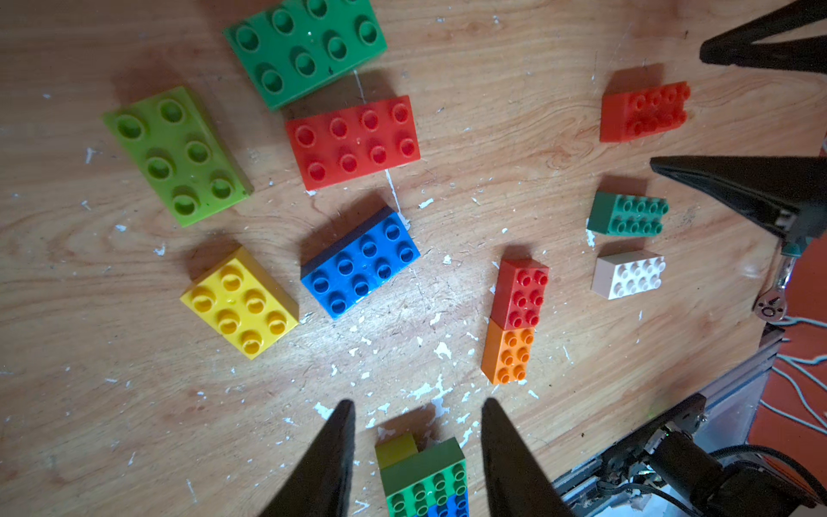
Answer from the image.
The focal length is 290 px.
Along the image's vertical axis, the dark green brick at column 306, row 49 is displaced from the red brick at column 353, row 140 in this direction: up.
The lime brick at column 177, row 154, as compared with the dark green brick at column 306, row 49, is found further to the left in the image.
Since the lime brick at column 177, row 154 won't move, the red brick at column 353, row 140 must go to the left in the image to meet it.
